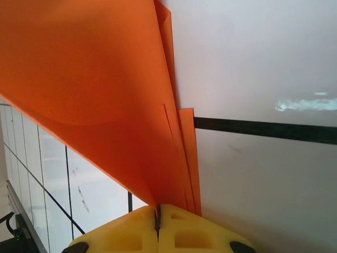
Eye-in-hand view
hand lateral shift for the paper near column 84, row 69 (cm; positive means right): -2.9
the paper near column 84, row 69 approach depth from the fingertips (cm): 2.4
